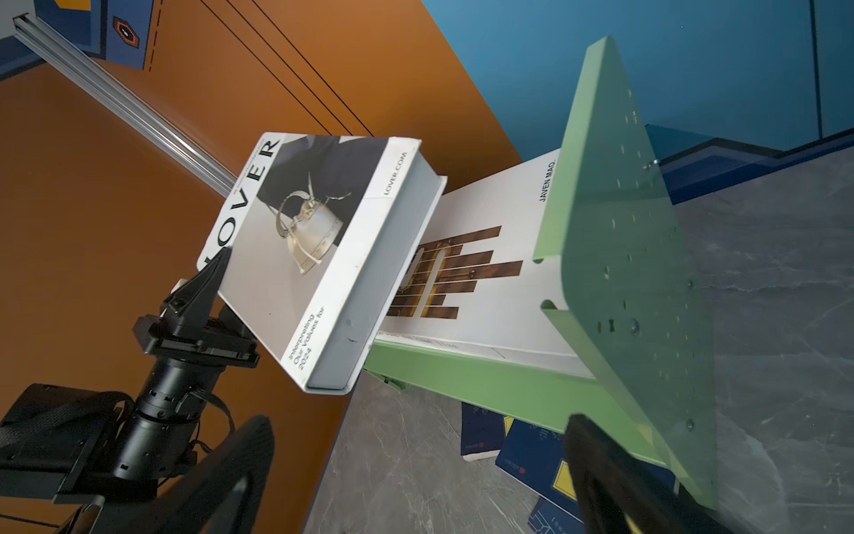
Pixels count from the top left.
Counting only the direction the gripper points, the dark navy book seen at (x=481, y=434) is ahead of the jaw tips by 239mm.
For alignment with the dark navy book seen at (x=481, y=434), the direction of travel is right.
